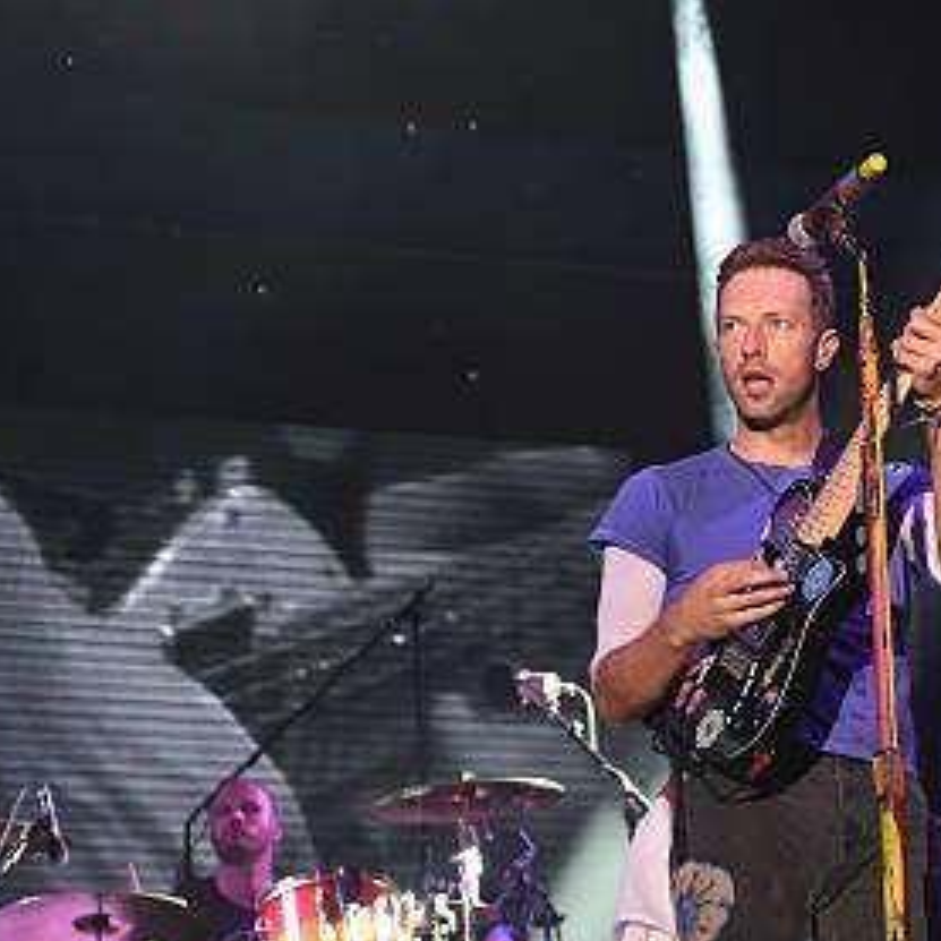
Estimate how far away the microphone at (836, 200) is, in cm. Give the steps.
Edges: (791, 239), (888, 157)
Physical size across the line of sight ≈ 18.1 cm
Size in the image = √((888 − 791)² + (239 − 157)²) = 127 px
Focal length ≈ 2160 px
Depth = focal length × physical size / size in the image = 2160 × 18.1 / 127 = 307.8 cm
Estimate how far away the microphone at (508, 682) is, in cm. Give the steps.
Edges: (479, 678), (578, 697)
Physical size across the line of sight ≈ 38.8 cm
Size in the image = √((578 − 479)² + (697 − 678)²) = 101 px
Depth = focal length × physical size / size in the image = 2160 × 38.8 / 101 = 829.8 cm
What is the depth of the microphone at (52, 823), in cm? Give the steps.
Edges: (40, 783), (62, 863)
Physical size across the line of sight ≈ 26.8 cm
Size in the image = √((62 − 40)² + (863 − 783)²) = 83 px
Depth = focal length × physical size / size in the image = 2160 × 26.8 / 83 = 697.4 cm
